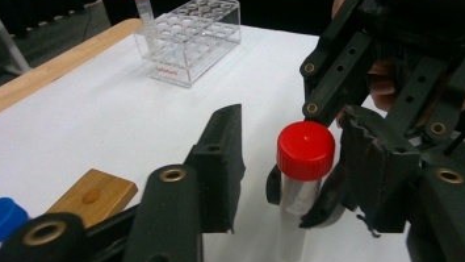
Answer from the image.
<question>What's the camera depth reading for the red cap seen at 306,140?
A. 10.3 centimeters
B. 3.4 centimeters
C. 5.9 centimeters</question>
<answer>A</answer>
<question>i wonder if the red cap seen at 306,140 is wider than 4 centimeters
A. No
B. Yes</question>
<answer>A</answer>
